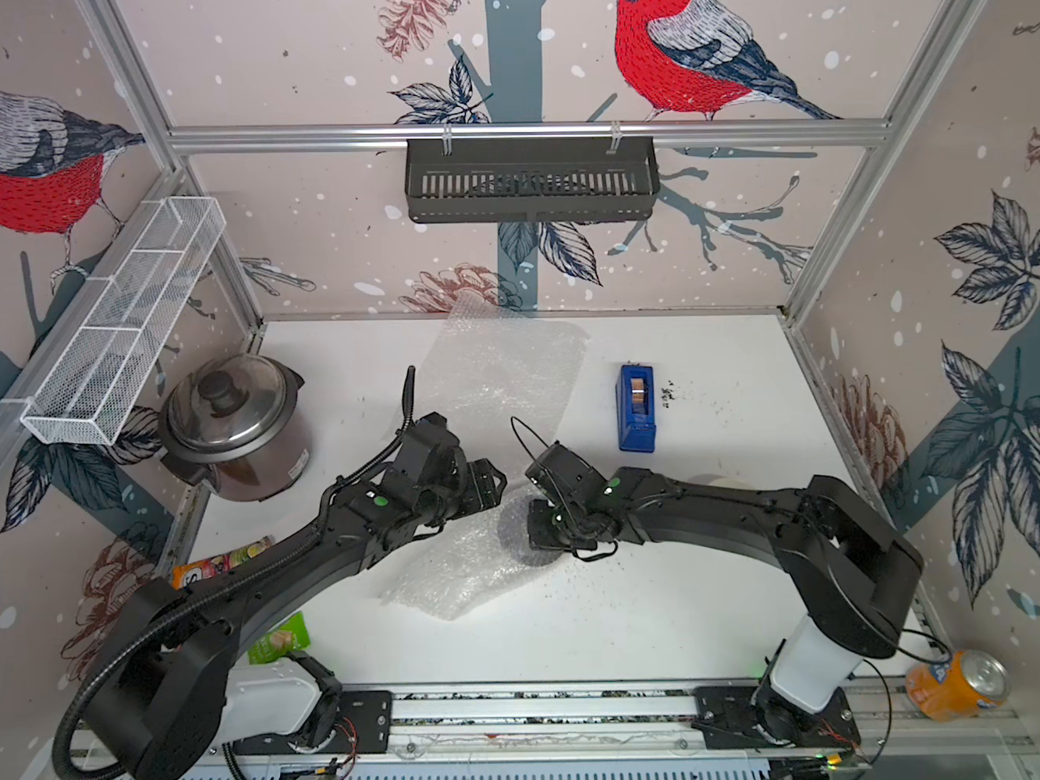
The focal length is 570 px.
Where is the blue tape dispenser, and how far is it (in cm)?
(634, 390), 101.9 cm
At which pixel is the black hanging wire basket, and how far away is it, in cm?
(475, 184), 108.3 cm
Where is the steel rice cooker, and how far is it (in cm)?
(234, 425), 87.0 cm
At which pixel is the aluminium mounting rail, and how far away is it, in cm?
(469, 723), 76.1 cm
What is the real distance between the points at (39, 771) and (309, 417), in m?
0.58
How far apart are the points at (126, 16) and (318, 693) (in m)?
0.95
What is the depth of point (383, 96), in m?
0.92
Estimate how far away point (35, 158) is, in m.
0.72
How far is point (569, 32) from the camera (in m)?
0.86
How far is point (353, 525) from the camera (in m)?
0.58
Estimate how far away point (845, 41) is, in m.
0.86
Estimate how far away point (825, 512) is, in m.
0.52
